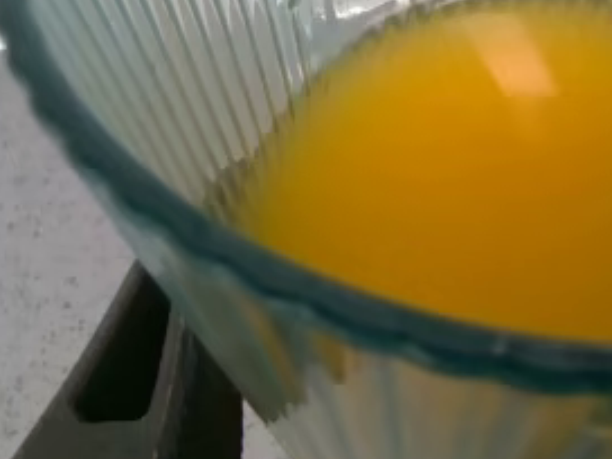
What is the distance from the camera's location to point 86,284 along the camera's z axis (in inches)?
15.84

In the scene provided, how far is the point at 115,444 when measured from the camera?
78mm

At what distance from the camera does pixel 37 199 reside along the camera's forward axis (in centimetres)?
45.1

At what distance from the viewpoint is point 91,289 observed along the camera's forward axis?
1.309ft

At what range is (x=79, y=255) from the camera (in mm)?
415

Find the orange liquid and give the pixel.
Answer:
(552, 167)
